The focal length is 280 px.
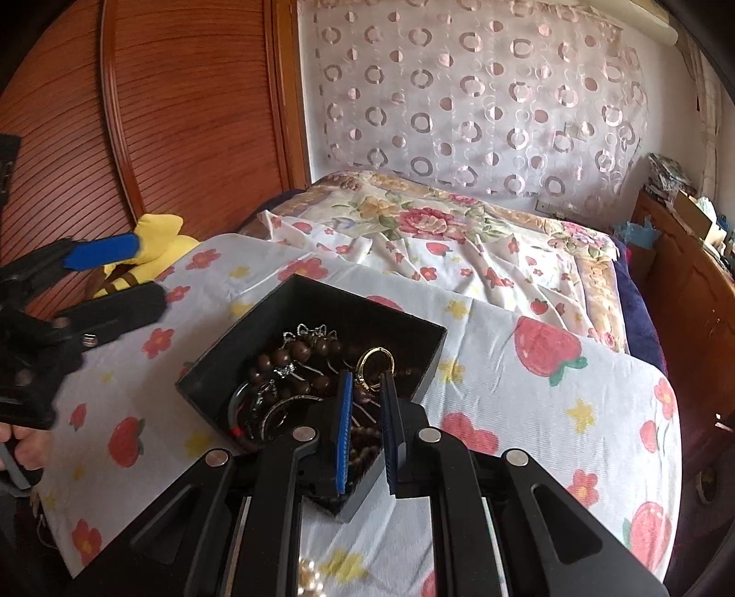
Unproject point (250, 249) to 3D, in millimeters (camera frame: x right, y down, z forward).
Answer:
(-162, -84, 366)

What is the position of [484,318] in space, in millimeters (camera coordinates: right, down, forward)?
(114, 8, 256)

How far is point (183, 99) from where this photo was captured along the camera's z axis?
1.820ft

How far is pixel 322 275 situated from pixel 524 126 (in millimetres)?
1787

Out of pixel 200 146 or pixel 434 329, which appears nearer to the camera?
pixel 434 329

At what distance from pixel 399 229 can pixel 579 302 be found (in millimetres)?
615

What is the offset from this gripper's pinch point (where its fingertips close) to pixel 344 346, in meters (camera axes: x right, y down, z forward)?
(-0.018, -0.008, 0.086)

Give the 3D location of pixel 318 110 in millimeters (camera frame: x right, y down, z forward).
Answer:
(-358, -1499, 1725)

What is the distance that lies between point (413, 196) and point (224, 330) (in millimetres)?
1065

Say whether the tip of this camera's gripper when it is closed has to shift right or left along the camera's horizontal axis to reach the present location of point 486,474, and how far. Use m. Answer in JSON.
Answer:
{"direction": "right", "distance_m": 0.033}

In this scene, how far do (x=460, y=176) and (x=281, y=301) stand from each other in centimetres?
188.4

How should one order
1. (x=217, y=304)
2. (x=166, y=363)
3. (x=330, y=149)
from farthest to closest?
(x=330, y=149)
(x=217, y=304)
(x=166, y=363)

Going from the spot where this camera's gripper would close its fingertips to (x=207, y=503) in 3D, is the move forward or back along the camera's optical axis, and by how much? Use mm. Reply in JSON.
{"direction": "back", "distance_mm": 81}

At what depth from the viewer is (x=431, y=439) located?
0.251 ft

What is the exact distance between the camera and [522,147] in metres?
1.378

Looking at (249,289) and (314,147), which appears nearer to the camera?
(249,289)

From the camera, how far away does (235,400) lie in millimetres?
188

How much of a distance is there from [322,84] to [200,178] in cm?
146.5

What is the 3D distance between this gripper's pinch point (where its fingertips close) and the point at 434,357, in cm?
4.9

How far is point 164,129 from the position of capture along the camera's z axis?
1.811ft

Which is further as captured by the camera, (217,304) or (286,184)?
(286,184)

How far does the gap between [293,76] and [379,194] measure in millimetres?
1385

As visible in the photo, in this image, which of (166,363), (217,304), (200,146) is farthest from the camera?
(200,146)

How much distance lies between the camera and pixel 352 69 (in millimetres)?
1423

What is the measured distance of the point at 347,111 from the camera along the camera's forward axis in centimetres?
167.2

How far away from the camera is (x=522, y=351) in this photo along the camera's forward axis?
225 mm

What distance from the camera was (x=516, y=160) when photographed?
1453mm
